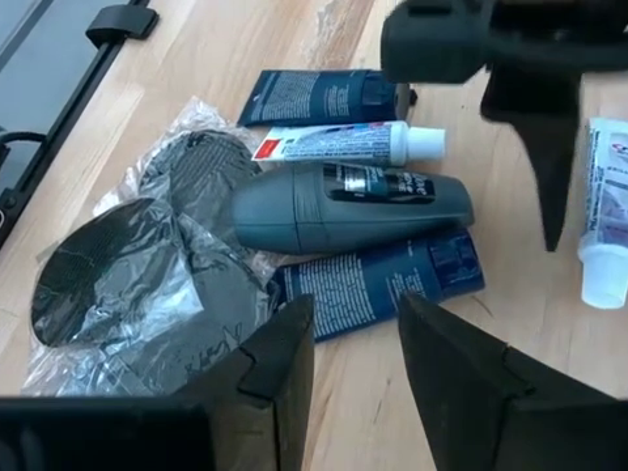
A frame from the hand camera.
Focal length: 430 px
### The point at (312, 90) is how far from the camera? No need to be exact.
Maybe 0.24 m.

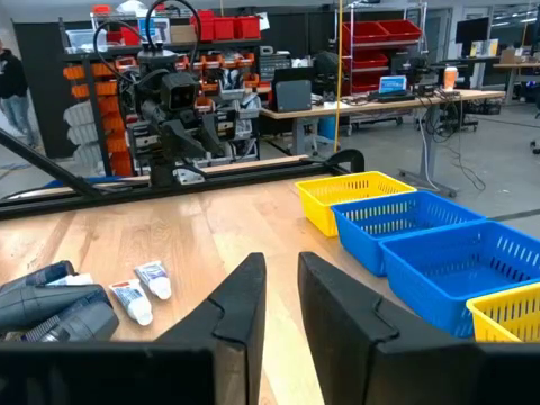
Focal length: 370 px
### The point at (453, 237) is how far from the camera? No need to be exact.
Maybe 0.42 m.

